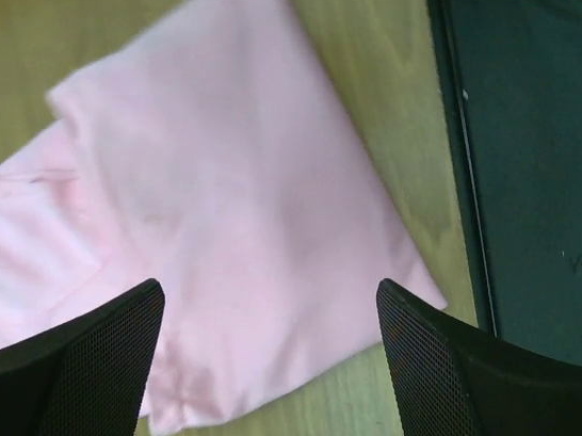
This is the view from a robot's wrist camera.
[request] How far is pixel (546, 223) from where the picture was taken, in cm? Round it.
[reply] 23 cm
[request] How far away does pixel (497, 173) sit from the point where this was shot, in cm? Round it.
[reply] 24 cm
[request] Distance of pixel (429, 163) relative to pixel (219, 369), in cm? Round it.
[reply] 19 cm
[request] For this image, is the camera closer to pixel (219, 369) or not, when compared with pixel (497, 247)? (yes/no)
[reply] no
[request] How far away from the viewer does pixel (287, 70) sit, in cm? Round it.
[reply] 28 cm
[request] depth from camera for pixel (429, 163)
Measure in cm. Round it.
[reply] 25 cm
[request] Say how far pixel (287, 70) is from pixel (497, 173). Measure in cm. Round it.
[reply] 15 cm
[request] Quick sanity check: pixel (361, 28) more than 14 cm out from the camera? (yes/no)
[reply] yes
